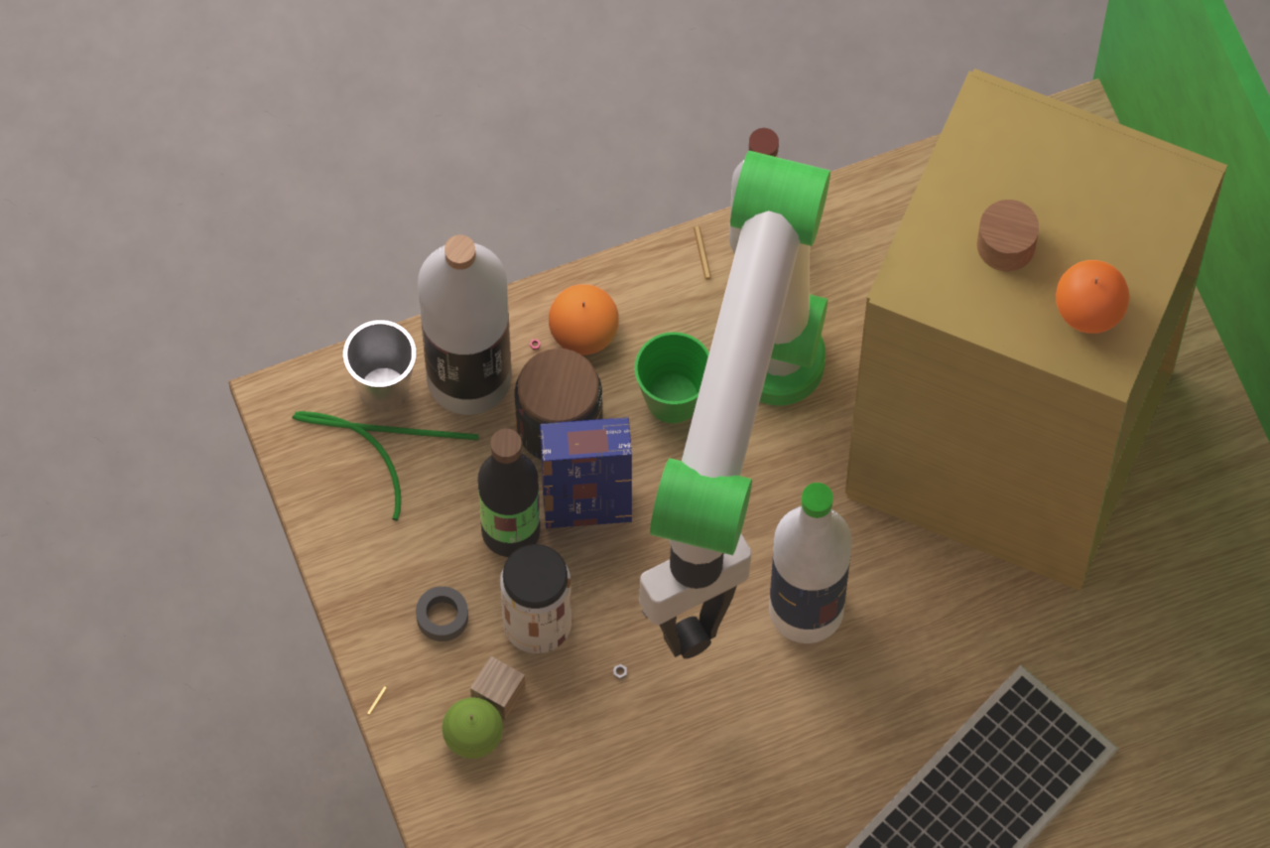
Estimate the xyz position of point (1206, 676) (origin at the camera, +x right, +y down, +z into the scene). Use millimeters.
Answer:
(574, 254, 4946)

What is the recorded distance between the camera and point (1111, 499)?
501.1 cm

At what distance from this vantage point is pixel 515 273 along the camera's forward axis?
596.6cm

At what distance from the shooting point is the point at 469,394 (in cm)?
500.5

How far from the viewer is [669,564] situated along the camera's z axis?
4641mm

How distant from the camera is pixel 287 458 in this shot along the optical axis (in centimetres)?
503.5

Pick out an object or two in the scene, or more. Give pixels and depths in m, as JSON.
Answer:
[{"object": "cylinder", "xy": [692, 636], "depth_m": 4.791}]

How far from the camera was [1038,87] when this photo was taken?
606.5 cm

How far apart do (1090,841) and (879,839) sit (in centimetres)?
21.1

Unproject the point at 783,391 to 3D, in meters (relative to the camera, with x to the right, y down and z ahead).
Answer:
(0.151, -0.033, 5.028)

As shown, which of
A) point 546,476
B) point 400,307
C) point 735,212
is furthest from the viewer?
point 400,307

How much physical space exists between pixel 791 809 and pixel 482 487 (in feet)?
1.455

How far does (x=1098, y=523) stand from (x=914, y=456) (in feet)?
0.841

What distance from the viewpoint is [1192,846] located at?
4877 mm

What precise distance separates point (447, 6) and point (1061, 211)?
5.435 ft

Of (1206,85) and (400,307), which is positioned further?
(400,307)

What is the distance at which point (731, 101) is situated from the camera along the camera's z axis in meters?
6.056
